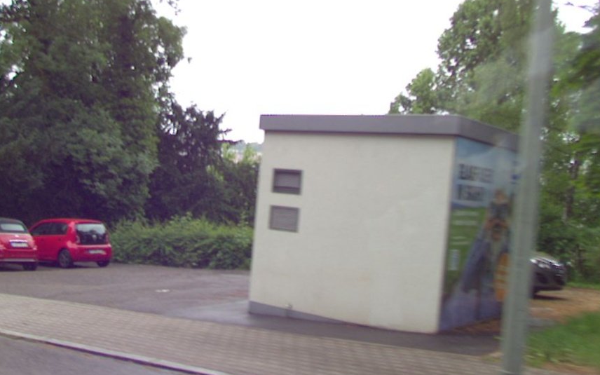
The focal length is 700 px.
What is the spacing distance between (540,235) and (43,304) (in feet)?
28.0

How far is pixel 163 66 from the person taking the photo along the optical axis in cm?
3659

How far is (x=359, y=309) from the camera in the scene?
990 cm

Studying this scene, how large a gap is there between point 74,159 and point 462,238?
23.1 meters

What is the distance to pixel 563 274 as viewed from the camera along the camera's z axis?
15.3 m

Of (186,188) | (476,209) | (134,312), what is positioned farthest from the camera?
(186,188)

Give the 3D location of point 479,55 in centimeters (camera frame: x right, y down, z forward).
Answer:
(1013, -742, 4272)

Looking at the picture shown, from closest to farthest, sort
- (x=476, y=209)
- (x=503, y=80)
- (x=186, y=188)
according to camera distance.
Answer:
(x=476, y=209)
(x=503, y=80)
(x=186, y=188)

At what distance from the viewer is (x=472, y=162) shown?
9.60 meters

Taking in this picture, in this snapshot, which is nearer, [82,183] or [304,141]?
[304,141]

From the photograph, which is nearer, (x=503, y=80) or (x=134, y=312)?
(x=134, y=312)

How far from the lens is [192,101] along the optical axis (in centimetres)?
3600

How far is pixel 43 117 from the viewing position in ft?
79.7

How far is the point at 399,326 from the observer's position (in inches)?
376

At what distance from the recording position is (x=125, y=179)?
29540mm

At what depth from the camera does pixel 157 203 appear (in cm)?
3367

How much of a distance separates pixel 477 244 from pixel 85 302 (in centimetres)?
658

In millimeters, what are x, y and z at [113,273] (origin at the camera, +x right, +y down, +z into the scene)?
(-5186, 2302, 18886)

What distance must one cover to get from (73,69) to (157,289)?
13.5 meters

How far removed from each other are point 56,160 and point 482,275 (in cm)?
1814

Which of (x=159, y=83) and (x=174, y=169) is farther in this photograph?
(x=159, y=83)

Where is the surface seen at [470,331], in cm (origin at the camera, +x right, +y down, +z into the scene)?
(225, 189, 981)

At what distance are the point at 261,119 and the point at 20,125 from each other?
15.2 meters
